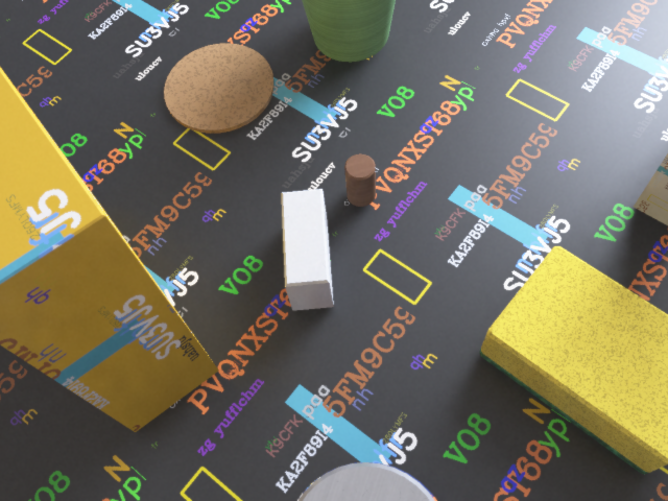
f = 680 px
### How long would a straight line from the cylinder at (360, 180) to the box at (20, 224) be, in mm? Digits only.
240

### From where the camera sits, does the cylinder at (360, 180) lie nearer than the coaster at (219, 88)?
Yes.

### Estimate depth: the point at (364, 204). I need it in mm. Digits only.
476

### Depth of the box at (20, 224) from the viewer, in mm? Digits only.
253

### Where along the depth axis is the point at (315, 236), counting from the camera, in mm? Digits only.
424

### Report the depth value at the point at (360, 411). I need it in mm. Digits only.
415

